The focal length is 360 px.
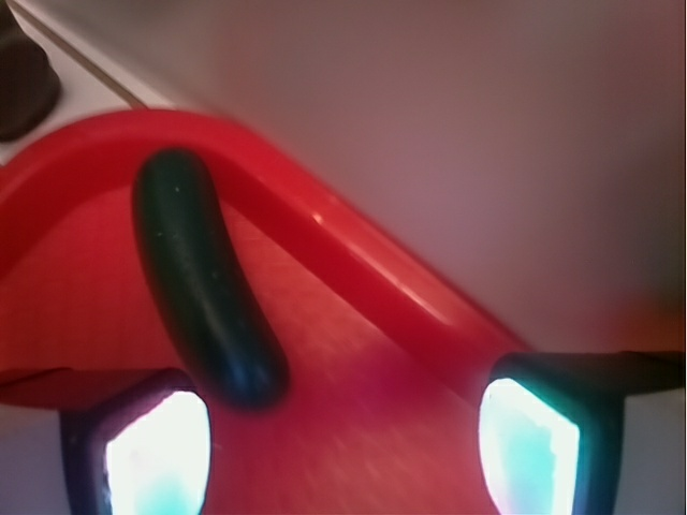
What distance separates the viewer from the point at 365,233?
4.74 inches

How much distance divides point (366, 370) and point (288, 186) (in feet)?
0.225

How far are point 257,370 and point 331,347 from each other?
0.028m

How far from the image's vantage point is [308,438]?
109 mm

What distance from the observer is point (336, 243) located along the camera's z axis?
0.119 meters

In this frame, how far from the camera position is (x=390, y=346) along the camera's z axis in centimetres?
12.2

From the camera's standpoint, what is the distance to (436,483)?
0.356 feet

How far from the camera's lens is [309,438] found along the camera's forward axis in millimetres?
109

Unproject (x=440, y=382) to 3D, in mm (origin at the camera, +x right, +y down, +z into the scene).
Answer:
(39, 41, 120)

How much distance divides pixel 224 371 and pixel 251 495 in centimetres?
3.8

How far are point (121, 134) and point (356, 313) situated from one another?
0.356 ft

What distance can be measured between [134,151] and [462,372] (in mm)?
141

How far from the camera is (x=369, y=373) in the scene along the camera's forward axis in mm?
118

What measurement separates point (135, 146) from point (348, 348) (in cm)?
10.7

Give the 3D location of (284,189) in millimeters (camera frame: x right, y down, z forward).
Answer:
(-14, -26, 123)

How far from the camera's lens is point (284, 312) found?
12.1cm

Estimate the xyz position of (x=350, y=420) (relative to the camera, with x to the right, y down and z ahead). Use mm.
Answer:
(8, 50, 112)

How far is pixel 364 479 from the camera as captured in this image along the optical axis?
0.107 metres
